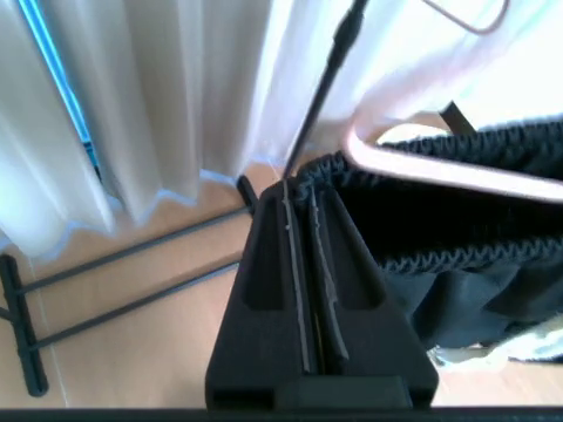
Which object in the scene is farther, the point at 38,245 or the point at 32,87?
the point at 38,245

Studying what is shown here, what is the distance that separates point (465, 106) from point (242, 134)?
974 millimetres

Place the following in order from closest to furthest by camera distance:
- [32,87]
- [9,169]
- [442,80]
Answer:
[32,87] → [9,169] → [442,80]

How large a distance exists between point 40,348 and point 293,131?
94.6 cm

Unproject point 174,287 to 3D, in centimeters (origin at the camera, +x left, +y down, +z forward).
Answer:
(31.8, 22.7, 111.5)

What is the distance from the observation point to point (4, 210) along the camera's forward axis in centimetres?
87.6

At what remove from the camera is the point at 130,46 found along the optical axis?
0.661 m

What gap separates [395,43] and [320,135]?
0.400 meters

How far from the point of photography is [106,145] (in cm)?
84.1

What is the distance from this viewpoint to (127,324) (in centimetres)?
105.0

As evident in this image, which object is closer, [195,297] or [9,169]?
[9,169]

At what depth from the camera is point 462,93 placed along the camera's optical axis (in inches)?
59.50

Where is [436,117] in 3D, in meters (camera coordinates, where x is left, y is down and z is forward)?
(-0.645, -0.389, 1.596)

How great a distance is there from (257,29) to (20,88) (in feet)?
1.470

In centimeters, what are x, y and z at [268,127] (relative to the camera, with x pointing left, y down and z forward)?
(4.2, -25.9, 117.0)

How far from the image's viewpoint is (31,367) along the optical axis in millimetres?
939

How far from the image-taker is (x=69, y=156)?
2.706ft

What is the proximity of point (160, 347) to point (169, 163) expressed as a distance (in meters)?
0.515

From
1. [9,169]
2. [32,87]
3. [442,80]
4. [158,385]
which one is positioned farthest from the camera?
[442,80]

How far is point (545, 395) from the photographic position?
1184mm

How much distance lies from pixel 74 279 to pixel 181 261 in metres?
0.306

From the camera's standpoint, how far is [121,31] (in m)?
0.620

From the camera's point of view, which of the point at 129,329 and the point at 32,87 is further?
the point at 129,329
